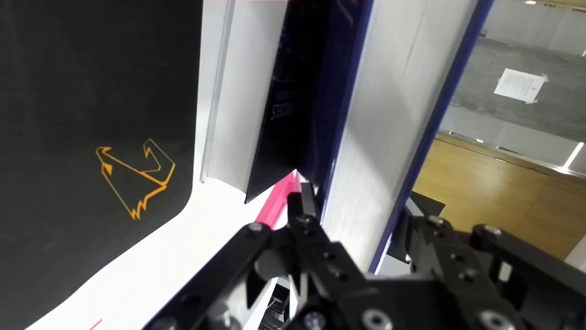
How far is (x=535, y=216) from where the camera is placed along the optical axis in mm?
3249

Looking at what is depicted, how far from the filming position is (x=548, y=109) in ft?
8.365

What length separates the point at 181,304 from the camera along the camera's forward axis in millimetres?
84

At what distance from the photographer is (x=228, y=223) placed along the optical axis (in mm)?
349

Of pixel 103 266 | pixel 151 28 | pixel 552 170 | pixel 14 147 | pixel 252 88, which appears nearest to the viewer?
pixel 14 147

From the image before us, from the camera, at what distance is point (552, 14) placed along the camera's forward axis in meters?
2.721

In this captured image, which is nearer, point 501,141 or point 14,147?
point 14,147

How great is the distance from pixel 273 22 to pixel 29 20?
5.15 inches

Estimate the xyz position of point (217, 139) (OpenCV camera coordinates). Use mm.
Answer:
(-57, -20, 250)

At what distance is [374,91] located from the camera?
137 millimetres

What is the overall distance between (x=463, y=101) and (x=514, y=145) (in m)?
0.911

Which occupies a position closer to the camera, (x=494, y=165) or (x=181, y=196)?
(x=181, y=196)

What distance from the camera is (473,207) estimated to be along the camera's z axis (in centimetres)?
346.8

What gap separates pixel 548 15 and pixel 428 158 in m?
1.604

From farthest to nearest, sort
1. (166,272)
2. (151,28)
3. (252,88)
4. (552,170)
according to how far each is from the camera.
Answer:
(552,170)
(166,272)
(252,88)
(151,28)

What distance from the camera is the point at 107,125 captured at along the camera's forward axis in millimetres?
158

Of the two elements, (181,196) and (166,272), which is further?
(166,272)

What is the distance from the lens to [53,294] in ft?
0.542

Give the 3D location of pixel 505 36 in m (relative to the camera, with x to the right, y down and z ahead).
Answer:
(1.996, -1.175, 2.887)

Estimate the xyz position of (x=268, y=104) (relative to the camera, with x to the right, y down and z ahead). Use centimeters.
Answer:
(-1.4, -4.3, 22.2)

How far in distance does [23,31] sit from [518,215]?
411.5 cm

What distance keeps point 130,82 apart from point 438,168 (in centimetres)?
375.7

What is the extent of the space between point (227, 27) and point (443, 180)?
374.8 centimetres
